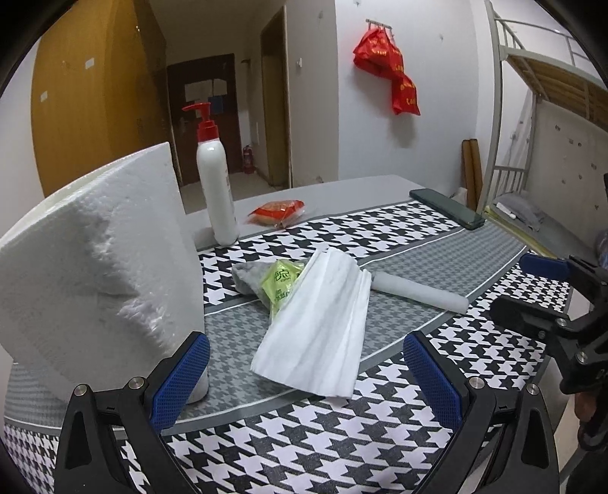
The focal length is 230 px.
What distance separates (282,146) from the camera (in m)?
2.508

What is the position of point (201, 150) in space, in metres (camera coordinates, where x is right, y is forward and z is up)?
(-0.128, 0.243, 0.139)

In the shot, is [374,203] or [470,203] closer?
[374,203]

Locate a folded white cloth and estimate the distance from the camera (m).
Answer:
(319,323), 0.165 m

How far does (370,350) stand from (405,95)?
60.12 inches

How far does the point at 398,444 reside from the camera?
114 millimetres

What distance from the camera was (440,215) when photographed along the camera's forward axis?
380 millimetres

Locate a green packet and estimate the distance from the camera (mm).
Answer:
[279,285], 186 mm

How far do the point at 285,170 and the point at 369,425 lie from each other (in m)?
2.863

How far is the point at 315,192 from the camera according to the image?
468 millimetres

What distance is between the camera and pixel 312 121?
140.7cm

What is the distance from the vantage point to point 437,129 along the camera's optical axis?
1.398m

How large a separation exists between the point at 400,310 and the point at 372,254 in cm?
9.6

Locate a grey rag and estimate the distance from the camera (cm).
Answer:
(247, 275), 22.3 cm

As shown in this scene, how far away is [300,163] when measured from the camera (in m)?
1.823

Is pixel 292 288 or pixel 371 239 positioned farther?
pixel 371 239

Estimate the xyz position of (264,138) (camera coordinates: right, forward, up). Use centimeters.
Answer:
(-50.0, 251.7, 152.5)

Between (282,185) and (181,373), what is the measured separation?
2864 millimetres

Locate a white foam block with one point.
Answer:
[95, 258]

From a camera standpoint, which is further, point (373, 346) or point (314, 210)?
point (314, 210)

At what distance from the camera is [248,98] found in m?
2.772
